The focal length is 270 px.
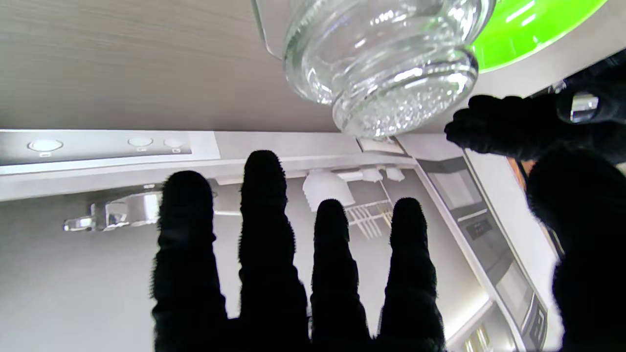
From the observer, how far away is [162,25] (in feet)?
0.80

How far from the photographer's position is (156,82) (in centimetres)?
31.0

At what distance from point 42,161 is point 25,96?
8.7cm

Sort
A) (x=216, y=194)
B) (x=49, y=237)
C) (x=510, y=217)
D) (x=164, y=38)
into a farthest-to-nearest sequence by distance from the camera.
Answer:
(x=510, y=217) → (x=216, y=194) → (x=49, y=237) → (x=164, y=38)

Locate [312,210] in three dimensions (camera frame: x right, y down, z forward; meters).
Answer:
(-0.012, 0.066, 0.478)

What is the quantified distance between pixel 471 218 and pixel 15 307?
932 mm

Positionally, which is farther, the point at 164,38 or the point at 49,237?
the point at 49,237

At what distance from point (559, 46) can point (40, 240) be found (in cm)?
84.2

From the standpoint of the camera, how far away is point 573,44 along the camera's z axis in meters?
0.50

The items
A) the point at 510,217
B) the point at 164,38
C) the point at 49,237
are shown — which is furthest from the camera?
the point at 510,217

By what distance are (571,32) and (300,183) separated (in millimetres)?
543

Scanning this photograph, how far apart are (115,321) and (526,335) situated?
2.917ft

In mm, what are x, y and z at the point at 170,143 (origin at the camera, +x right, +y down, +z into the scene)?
(-230, -47, 412)

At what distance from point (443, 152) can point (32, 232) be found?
3.129 feet

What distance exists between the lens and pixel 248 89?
373 mm

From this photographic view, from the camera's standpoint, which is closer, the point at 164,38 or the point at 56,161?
the point at 164,38

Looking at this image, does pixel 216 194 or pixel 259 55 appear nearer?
pixel 259 55

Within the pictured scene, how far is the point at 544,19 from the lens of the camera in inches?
12.25

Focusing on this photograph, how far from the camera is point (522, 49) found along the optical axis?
325 mm

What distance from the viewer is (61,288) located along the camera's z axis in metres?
0.28

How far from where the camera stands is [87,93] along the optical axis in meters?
0.30

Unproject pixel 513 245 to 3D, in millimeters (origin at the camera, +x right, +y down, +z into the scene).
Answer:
(635, 236, 870)

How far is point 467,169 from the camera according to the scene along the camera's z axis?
931 mm
